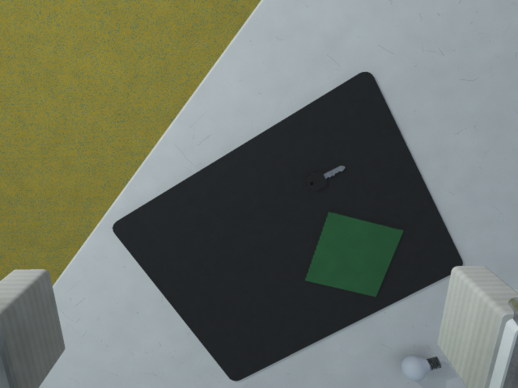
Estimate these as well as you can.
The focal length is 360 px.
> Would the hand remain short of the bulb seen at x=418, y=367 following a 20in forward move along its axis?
No.
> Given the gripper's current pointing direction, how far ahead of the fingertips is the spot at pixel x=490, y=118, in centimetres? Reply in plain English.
In the pointing direction, the distance still to close between the jaws and the spot at pixel x=490, y=118 is 28.7cm.
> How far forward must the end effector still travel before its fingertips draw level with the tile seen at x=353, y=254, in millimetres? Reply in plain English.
The along-axis distance from the fingertips to the tile seen at x=353, y=254 works out to 279mm.
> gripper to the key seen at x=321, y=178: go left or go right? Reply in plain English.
Relative to the gripper, the key seen at x=321, y=178 is on the right.
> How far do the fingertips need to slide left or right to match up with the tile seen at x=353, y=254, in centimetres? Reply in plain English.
Relative to the jaws, the side-to-side position of the tile seen at x=353, y=254 is 11.4cm to the right.
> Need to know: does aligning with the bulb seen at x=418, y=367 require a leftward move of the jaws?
No.
